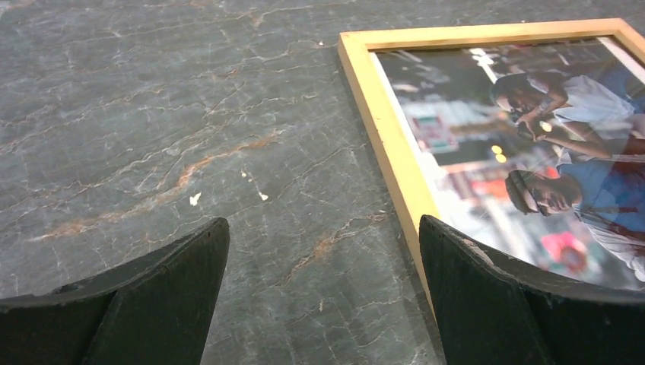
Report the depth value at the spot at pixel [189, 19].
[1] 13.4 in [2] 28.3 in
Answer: [1]
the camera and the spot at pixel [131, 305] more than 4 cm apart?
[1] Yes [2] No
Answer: [1]
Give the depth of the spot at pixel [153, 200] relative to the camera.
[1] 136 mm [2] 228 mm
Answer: [2]
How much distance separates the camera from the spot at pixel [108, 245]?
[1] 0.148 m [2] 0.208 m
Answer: [2]
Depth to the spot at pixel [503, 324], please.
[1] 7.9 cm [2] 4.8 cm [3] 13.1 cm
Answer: [1]
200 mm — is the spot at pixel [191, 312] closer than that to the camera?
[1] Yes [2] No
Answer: [1]
